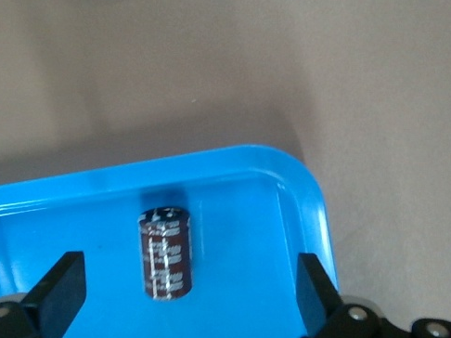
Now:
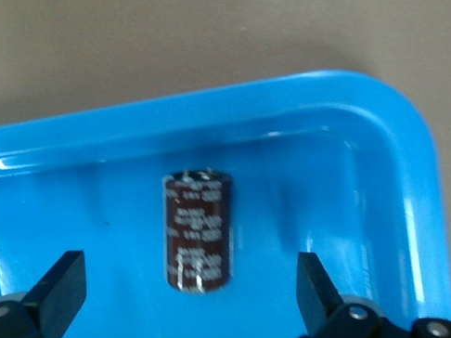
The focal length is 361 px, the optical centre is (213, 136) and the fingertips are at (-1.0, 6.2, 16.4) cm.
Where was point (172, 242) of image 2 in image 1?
[146, 266]
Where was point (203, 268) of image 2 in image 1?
[169, 283]
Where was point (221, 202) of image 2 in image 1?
[179, 235]
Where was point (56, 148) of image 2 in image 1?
[60, 198]
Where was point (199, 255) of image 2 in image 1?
[165, 274]
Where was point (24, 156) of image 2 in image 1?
[34, 204]
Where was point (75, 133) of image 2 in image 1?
[72, 188]
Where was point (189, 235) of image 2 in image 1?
[158, 260]
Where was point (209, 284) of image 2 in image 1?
[174, 293]
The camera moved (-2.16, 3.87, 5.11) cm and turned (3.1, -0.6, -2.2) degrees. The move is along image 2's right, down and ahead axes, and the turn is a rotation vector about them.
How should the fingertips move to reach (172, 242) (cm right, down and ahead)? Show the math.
Same point in image 1: (146, 266)
Lens distortion: small
Corrected for the turn = (146, 266) rotated by (-3.1, 0.6, 2.2) degrees = (143, 286)
Parallax in y = 286 - 242 = 44 px
Pixels from centre = 286 - 136 = 150 px
Depth = (focal length * move down - pixels from centre * move ahead) / parallax = (361 * 3.87 - 150 * 5.11) / 44 = (1397.07 - 766.5) / 44 = 630.57 / 44 = 14.3 cm
Right of the camera = (x - centre x) * depth / focal length = (172 - 213) * 14.3 / 361 = -1.6 cm
Down from the camera = (y - centre y) * depth / focal length = (242 - 136) * 14.3 / 361 = 4.2 cm
Offset = (right, down, depth) - fingertips = (-1.6, 4.2, 14.3) - (-1.0, 6.2, 16.4) = (-0.6, -2.0, -2.1) cm
Is that point where the fingertips would close? no
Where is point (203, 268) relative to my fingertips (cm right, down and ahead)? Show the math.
Same point in image 1: (169, 283)
Lens distortion: small
Corrected for the turn = (169, 283) rotated by (-3.1, 0.6, 2.2) degrees = (166, 304)
Parallax in x = 166 - 203 = -37 px
Pixels from centre = 166 - 213 = -47 px
Depth = (focal length * move right - pixels from centre * move ahead) / parallax = (361 * (-2.16) - (-47) * 5.11) / (-37) = (-779.76 - (-240.17)) / (-37) = -539.59 / (-37) = 14.6 cm
Right of the camera = (x - centre x) * depth / focal length = (203 - 213) * 14.6 / 361 = -0.4 cm
Down from the camera = (y - centre y) * depth / focal length = (268 - 136) * 14.6 / 361 = 5.3 cm
Offset = (right, down, depth) - fingertips = (-0.4, 5.3, 14.6) - (-1.0, 6.2, 16.4) = (0.6, -0.9, -1.8) cm
Is that point where the fingertips would close? yes
